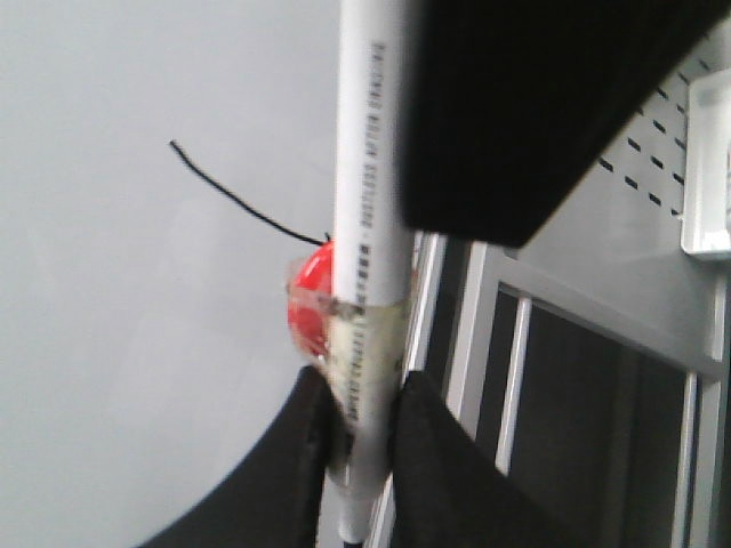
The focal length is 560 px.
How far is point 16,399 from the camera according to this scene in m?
0.229

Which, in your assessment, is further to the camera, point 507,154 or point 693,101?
point 693,101

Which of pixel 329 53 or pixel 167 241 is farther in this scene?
pixel 329 53

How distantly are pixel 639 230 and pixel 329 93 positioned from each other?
13.49 inches

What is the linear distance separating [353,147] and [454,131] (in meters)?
0.017

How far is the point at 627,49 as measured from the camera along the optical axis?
0.068 metres

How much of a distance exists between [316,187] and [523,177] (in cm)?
24.6

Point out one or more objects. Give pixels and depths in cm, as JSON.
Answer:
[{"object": "white marker pen", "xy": [371, 171], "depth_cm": 8.6}]

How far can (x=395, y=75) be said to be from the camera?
0.080m

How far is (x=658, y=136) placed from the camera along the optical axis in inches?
22.23

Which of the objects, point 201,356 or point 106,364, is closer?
point 106,364

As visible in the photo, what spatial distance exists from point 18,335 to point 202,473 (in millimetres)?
102

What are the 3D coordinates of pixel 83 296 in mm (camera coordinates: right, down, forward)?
(-122, 20, 246)

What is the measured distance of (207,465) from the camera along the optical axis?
0.270 meters

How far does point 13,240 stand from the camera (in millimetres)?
234

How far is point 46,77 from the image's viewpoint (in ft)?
0.811

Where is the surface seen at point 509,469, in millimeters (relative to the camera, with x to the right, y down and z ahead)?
(101, 154, 400)

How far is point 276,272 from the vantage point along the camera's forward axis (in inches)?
11.79
